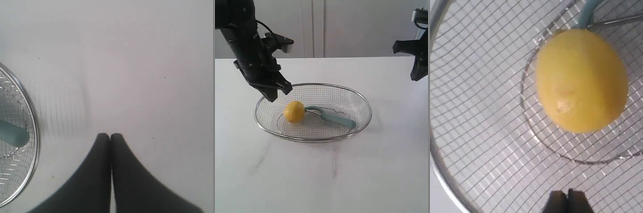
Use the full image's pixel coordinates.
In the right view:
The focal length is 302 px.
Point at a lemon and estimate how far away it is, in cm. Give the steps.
Pixel: (582, 80)
Opposite edges: (574, 29), (589, 132)
Size in the image = √((589 − 574)² + (132 − 29)²) = 104 px
True size ≈ 6.1 cm
Distance = focal length × true size / size in the image = 302 × 6.1 / 104 = 17.7 cm
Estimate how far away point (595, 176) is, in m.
0.233
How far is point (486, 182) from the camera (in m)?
0.240
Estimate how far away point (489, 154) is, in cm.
23.7
